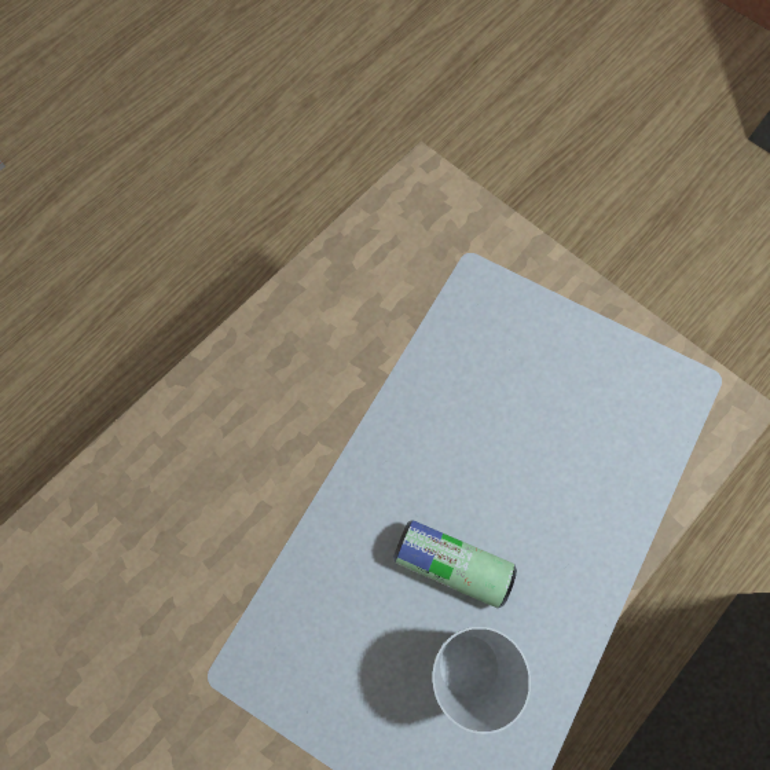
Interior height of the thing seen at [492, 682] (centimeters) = 11.7 cm
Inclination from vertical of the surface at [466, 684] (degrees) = 90°
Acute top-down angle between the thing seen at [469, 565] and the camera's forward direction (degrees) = 63°
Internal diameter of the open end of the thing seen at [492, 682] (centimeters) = 9.0 cm
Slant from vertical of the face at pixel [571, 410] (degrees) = 90°
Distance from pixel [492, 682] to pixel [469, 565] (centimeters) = 13.6 cm
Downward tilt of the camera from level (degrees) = 71°
